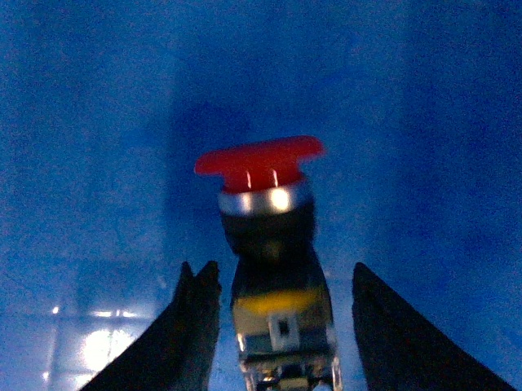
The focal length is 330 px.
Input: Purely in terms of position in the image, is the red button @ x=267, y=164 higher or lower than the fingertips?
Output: higher
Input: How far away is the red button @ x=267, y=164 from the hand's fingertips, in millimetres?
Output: 34 millimetres
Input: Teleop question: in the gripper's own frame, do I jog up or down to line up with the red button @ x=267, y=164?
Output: up
